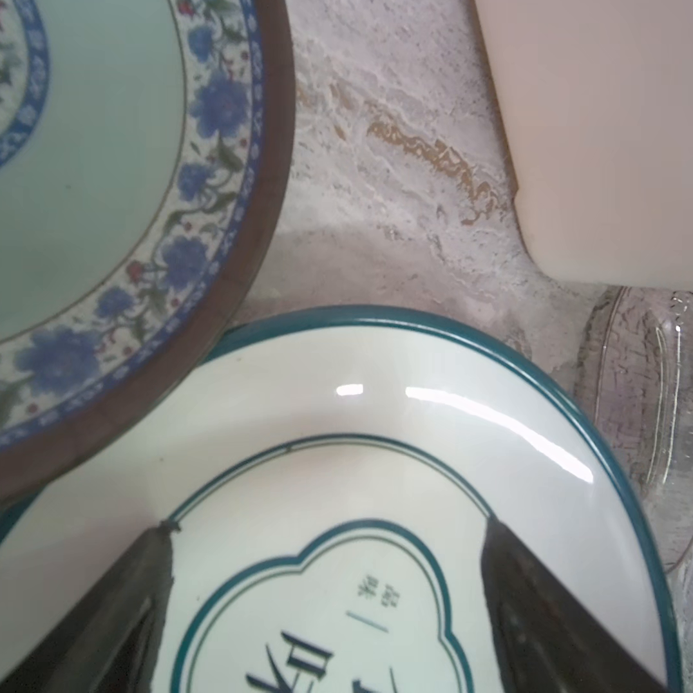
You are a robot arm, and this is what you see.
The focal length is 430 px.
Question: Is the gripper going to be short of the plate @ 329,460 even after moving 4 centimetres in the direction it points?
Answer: Nope.

